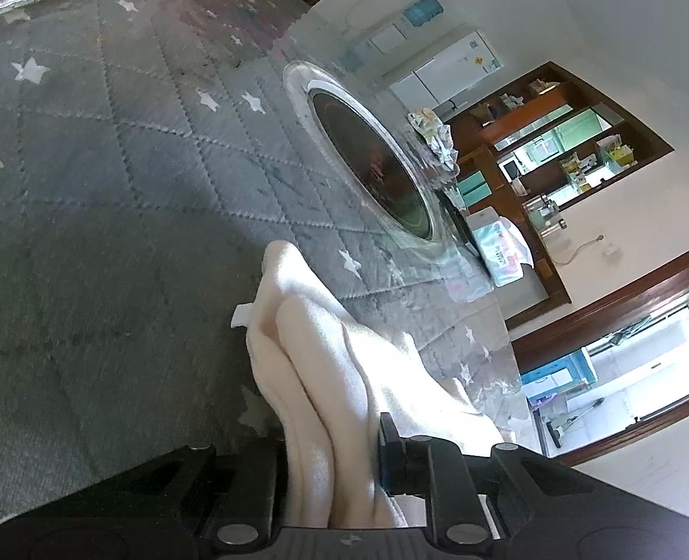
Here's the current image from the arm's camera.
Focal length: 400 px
Report the depth value at pixel [601, 318]. Report lengths in m. A rough figure will do. Digits only. Answer: 1.92
Tell me the distance from the viewpoint to pixel [166, 312]. Report lengths in m. A rough figure will do. Digits only. Answer: 0.14
For this image, determine the depth of pixel [77, 386]. Report lengths in m. A rough figure will do. Digits only. Answer: 0.09
camera to pixel [259, 161] distance pls
Report lengths in m. A rough figure will do. Digits only. Answer: 0.24
Find the distance between pixel [77, 493] and the camera. Report lengths in m. A rough figure will do. Digits only. Answer: 0.06
Estimate depth: pixel [648, 114]. Report lengths in m. A rough figure will do. Digits only. Answer: 2.29
How far into the scene is pixel [210, 459], counting from the camera in m? A rough figure will do. Digits only. Answer: 0.08
